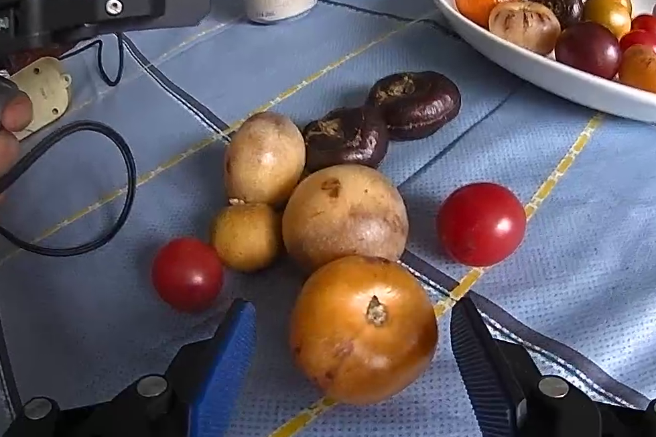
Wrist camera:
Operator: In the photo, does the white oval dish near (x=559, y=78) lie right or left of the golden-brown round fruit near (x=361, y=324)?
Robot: right
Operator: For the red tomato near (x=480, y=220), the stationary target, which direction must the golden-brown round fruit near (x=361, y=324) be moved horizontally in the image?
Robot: right
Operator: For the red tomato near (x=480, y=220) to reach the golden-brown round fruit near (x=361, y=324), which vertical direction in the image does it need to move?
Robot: down
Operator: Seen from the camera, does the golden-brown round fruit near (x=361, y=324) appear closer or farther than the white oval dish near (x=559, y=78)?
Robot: closer
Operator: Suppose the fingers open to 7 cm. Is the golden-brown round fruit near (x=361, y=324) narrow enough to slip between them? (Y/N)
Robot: Y.
